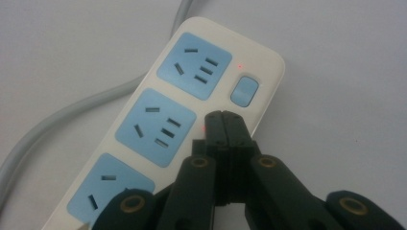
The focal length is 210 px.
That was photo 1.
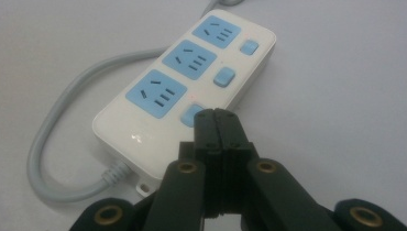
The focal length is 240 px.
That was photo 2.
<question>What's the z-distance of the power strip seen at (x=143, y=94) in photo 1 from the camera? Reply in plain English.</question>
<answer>The power strip seen at (x=143, y=94) in photo 1 sits 117mm from the camera.</answer>
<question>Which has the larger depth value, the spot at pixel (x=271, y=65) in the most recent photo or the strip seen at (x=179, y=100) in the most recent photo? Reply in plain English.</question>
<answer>Between the spot at pixel (x=271, y=65) in the most recent photo and the strip seen at (x=179, y=100) in the most recent photo, the object deeper in the scene is the spot at pixel (x=271, y=65) in the most recent photo.</answer>
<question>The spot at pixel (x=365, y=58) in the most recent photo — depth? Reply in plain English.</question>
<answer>The z-distance from the camera to the spot at pixel (x=365, y=58) in the most recent photo is 250mm.</answer>
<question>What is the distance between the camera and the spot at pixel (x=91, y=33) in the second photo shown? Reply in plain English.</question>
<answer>The camera is separated from the spot at pixel (x=91, y=33) in the second photo shown by 242mm.</answer>
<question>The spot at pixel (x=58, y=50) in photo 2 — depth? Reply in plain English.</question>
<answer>The range from the camera to the spot at pixel (x=58, y=50) in photo 2 is 228mm.</answer>
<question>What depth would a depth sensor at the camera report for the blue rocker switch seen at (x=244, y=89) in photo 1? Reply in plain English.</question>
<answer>The blue rocker switch seen at (x=244, y=89) in photo 1 appears at a camera distance of 117mm.</answer>
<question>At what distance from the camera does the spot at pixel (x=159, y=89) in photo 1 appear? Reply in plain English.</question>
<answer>Along the camera's viewing axis, the spot at pixel (x=159, y=89) in photo 1 is 118mm out.</answer>
